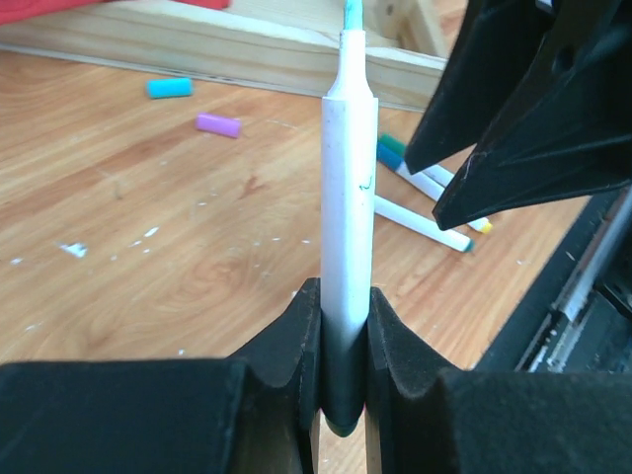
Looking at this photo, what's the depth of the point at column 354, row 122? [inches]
~4 inches
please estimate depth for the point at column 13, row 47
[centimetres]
~31 centimetres
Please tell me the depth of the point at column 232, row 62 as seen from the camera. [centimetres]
~33 centimetres
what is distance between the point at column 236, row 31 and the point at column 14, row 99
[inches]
~6 inches
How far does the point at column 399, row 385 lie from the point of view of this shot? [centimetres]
~6 centimetres
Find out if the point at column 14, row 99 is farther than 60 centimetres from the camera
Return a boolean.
false
